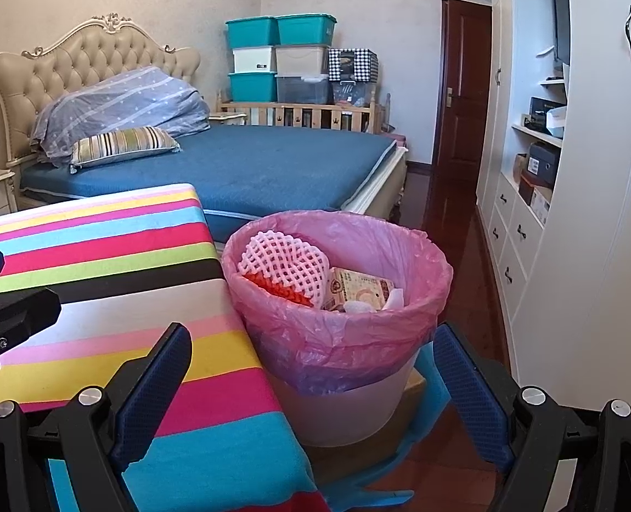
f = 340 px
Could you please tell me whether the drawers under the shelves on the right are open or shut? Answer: The drawers are shut.
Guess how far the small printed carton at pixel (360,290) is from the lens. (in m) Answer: 0.399 metres.
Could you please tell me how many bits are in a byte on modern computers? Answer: Eight bits
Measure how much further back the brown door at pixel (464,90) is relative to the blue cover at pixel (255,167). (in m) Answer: 1.889 metres.
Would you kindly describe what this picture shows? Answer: A two-fingered gripper faces a lined waste bin beside a table with a striped cloth, in a bedroom with a bed, stacked storage boxes and white cabinets.
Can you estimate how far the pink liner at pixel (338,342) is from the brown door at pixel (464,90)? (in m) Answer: 3.816 metres.
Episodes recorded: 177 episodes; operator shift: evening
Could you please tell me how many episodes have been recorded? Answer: 177 episodes
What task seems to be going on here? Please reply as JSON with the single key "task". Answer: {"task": "putting rubbish into a waste bin or handling its contents"}
